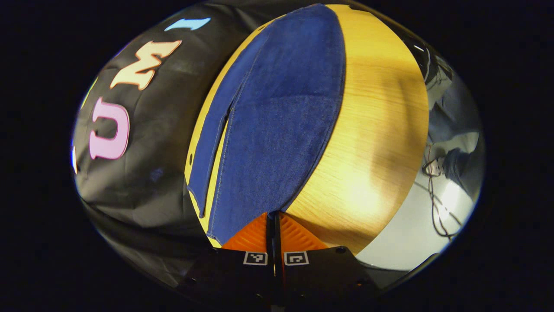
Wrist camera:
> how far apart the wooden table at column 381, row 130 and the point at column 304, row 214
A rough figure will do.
4 in
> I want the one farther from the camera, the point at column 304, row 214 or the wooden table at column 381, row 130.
the point at column 304, row 214
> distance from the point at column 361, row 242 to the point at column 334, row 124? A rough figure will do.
5 in
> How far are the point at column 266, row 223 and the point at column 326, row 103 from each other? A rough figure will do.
5 in
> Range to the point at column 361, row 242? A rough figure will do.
3 in
